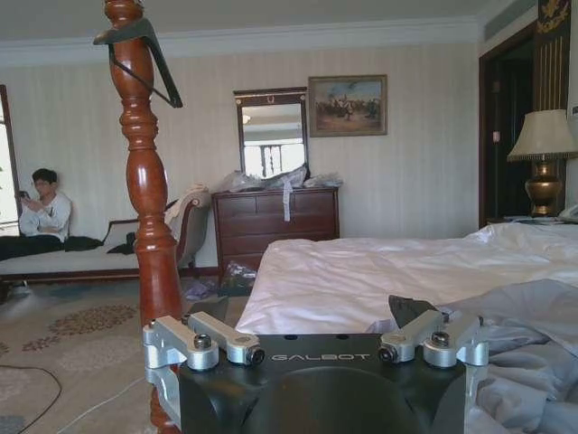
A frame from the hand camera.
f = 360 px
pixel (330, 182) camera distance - 333 cm
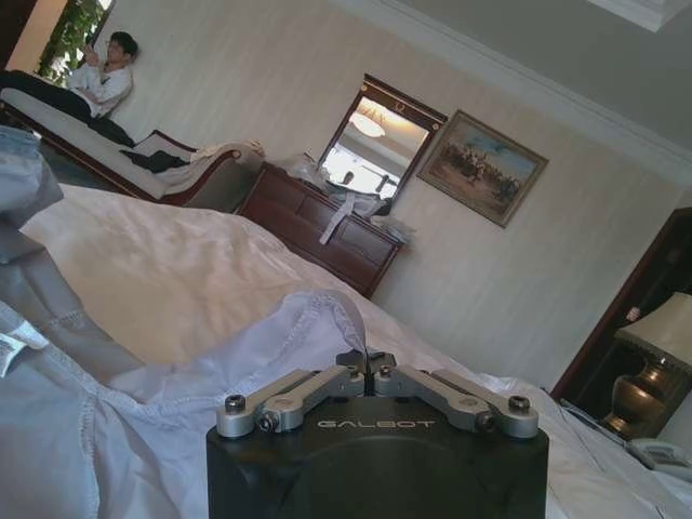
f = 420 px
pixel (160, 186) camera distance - 296 cm
